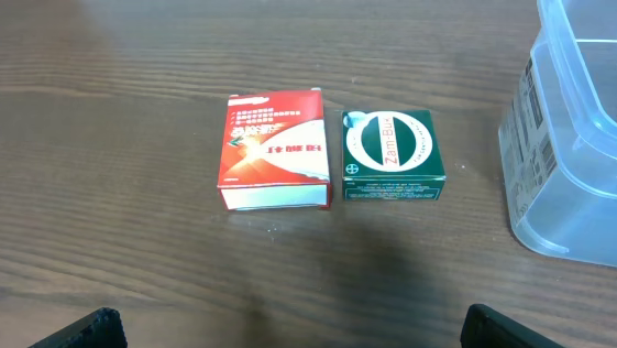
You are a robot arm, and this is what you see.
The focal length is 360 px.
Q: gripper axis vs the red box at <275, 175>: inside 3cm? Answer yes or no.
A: yes
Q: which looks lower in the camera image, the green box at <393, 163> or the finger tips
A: the finger tips
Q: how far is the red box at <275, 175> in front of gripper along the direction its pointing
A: 13.9cm
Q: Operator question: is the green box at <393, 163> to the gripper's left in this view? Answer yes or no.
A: no
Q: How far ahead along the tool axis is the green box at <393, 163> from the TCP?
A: 14.3cm
